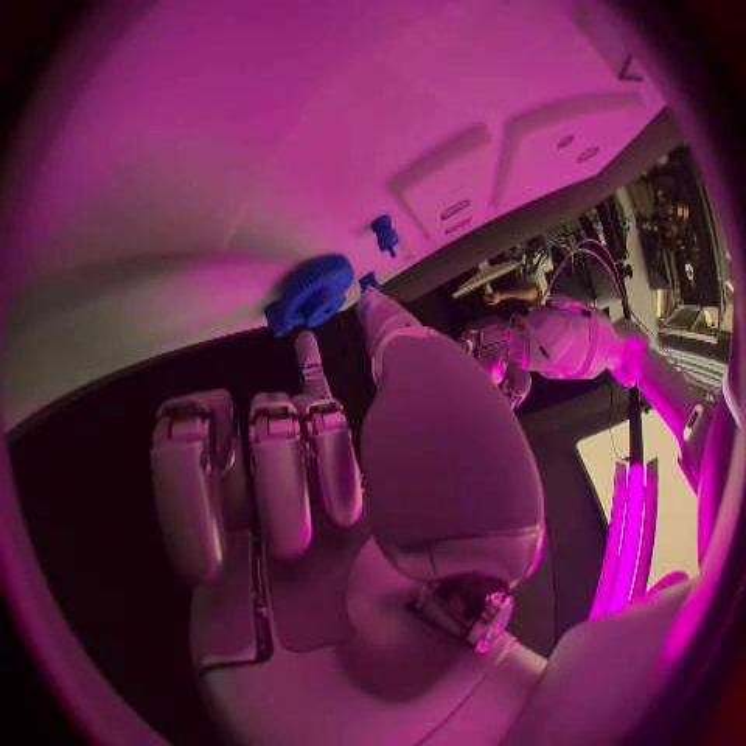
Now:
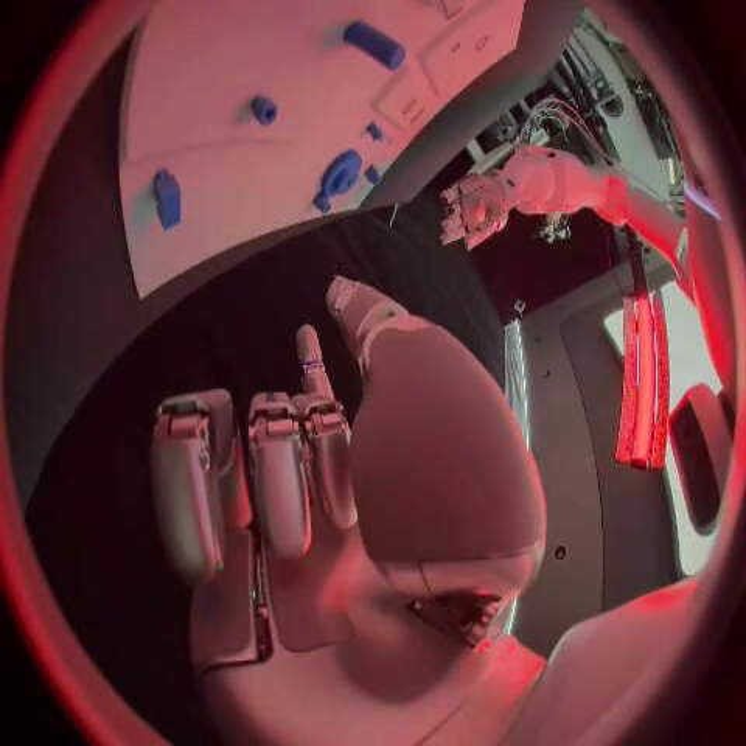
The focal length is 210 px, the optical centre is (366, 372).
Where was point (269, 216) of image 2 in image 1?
[181, 331]
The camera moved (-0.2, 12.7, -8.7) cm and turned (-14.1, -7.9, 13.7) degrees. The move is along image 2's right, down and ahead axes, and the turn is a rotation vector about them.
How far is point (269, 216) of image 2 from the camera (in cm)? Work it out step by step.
Match in image 1: (181, 331)
Lens distortion: too large to triangulate
Depth by eye ≈ 21.0 cm
